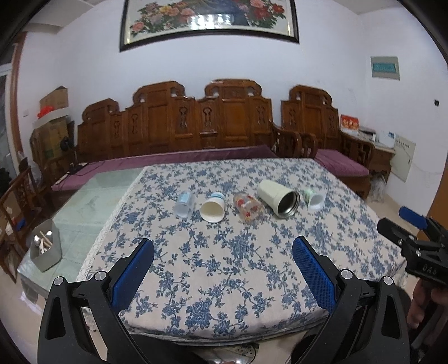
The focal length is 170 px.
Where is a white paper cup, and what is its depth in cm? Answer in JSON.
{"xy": [212, 208], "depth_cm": 48.1}
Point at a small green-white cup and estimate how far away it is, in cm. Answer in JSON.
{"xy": [315, 199], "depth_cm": 51.3}
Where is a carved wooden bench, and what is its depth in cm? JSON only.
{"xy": [202, 126], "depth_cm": 146.8}
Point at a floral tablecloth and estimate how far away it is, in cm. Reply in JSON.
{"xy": [224, 265], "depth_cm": 36.2}
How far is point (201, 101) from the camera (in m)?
1.403
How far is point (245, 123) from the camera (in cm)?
147.7
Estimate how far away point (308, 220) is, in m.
0.485
